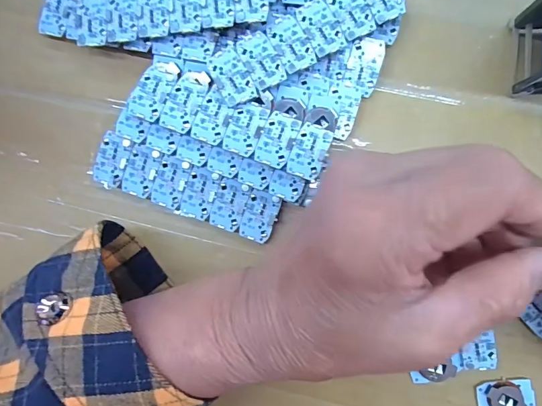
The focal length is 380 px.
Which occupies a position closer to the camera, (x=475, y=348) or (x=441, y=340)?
(x=441, y=340)

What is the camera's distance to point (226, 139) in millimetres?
207

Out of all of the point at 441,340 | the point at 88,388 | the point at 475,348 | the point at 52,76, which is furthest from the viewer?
the point at 52,76

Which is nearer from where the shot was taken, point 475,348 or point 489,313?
point 489,313

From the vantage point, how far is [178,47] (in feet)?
0.722

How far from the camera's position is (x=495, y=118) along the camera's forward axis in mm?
205

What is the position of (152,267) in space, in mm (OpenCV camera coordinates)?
(-68, 38, 227)

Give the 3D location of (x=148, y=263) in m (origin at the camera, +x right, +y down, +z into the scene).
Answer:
(-0.070, 0.035, 0.228)

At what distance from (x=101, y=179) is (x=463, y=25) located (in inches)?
8.77

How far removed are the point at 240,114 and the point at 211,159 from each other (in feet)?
0.095

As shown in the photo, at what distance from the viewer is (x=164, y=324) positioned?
0.540 ft

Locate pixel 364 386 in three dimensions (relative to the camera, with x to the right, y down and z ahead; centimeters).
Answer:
(5.3, 10.3, 20.7)

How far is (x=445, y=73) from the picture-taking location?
0.212m

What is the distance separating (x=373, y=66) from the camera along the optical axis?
0.210 metres

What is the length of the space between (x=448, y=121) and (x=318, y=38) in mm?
85

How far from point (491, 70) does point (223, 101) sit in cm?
15.0

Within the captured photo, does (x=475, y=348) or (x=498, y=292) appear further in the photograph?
(x=475, y=348)

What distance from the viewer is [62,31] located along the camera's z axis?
23.6 cm

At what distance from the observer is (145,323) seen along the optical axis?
0.550ft

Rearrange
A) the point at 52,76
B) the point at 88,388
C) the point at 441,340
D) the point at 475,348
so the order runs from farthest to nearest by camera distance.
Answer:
the point at 52,76, the point at 475,348, the point at 88,388, the point at 441,340

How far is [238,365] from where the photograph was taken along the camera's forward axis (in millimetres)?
150

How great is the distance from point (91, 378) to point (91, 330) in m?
0.018

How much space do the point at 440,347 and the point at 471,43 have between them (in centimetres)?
17.1
